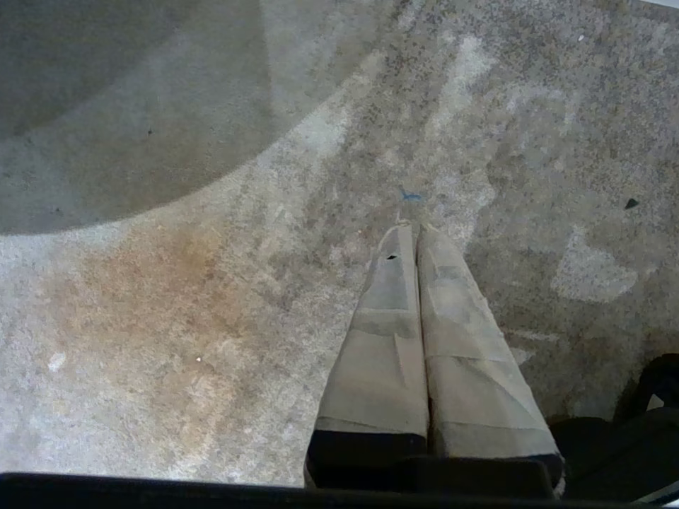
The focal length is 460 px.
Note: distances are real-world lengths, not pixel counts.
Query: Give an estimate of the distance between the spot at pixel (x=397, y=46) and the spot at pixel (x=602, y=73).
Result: Just about 21.5cm.
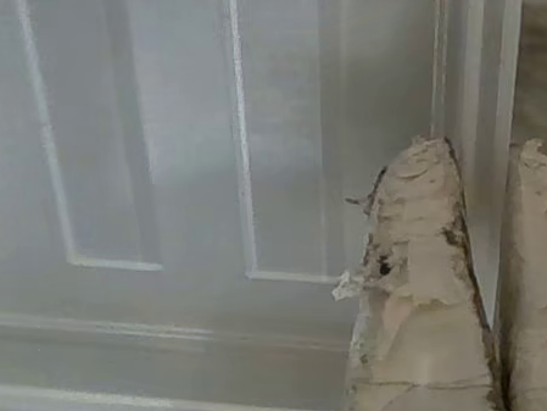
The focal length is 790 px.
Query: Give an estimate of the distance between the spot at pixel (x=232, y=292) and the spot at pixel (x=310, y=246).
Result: Just about 2.2cm.
